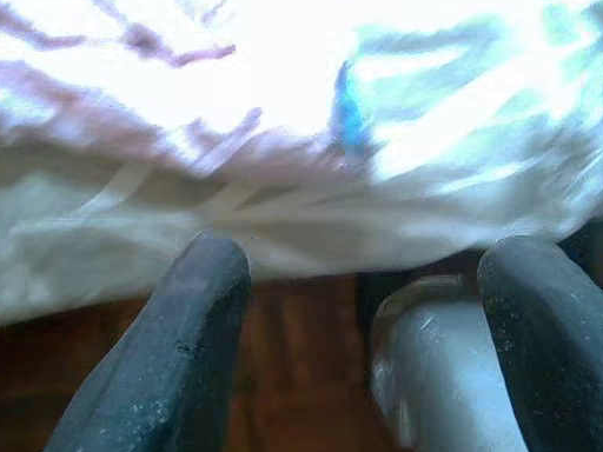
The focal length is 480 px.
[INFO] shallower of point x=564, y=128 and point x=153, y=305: Point x=153, y=305
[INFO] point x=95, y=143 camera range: 6.1 inches
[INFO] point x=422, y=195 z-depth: 6.7 inches
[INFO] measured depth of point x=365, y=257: 7.6 inches
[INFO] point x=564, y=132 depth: 6.3 inches
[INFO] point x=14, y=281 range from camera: 8.0 inches
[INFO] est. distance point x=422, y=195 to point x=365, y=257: 1.5 inches
